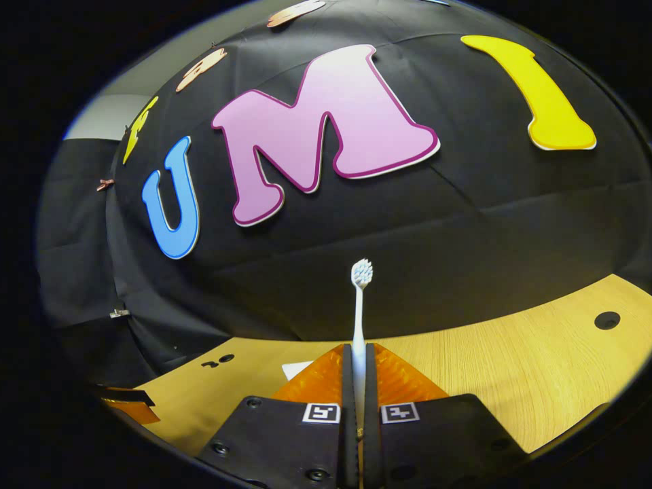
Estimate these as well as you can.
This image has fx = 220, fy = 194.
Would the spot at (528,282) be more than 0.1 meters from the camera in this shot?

Yes

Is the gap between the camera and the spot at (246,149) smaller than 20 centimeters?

No

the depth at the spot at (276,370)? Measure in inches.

14.9 inches

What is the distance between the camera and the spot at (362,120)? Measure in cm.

25.7 centimeters

